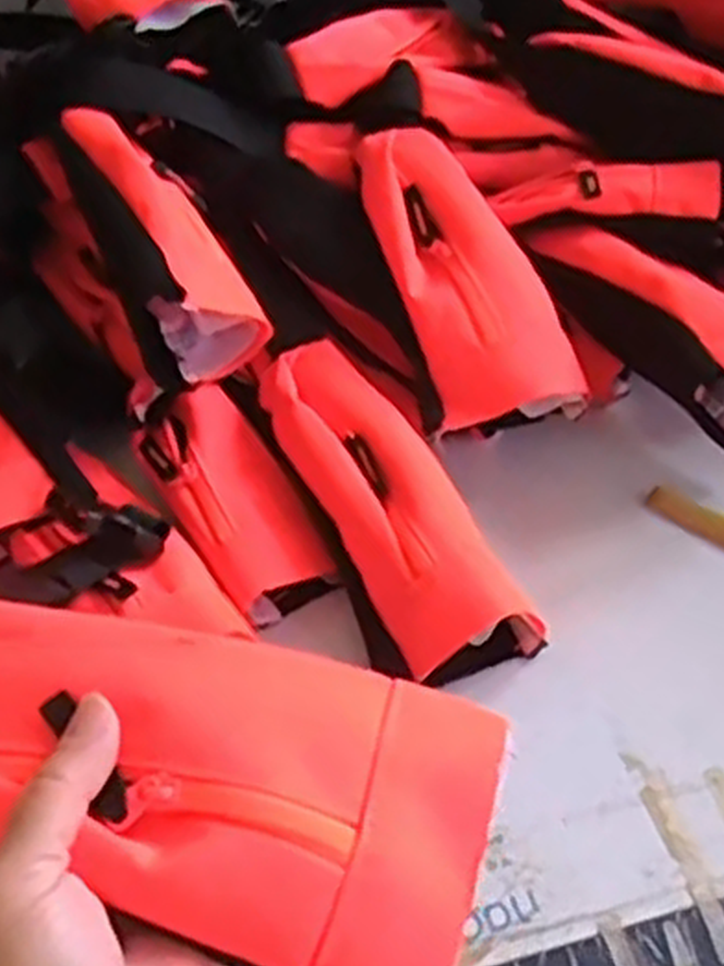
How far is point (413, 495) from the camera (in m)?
0.568
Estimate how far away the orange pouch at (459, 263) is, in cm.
66.0
